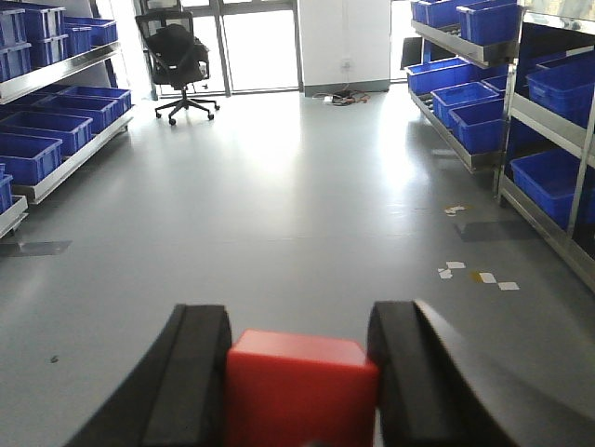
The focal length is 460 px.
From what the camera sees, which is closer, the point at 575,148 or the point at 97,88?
the point at 575,148

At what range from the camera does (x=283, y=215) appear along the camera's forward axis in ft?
8.00

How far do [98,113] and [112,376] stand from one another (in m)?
2.31

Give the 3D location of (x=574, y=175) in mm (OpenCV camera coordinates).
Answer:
(1244, -141, 2087)

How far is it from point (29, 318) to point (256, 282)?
0.89 meters

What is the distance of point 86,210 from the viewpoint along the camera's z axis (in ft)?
8.79

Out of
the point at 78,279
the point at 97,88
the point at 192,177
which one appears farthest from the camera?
the point at 97,88

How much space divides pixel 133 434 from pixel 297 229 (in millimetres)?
2219

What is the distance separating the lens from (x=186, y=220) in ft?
8.12

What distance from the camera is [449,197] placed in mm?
2479

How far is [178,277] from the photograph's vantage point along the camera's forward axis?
6.485ft

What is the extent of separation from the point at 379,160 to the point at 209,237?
133.3 centimetres

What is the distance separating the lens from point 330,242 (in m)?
2.15

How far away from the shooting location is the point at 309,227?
230.0cm

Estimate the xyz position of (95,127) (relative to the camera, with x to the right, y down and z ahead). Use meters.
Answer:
(-1.440, -0.570, 3.310)

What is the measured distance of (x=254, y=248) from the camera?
7.067 ft

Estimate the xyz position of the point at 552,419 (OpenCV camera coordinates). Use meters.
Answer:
(0.039, 0.032, 0.070)

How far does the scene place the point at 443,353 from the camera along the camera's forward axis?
0.09m

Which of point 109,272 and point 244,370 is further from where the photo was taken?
point 109,272

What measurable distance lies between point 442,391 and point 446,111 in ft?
9.64

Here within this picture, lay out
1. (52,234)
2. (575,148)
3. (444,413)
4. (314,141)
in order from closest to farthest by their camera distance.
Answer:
(444,413), (575,148), (52,234), (314,141)

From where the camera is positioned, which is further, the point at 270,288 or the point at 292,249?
the point at 292,249

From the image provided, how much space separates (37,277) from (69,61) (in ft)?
5.01
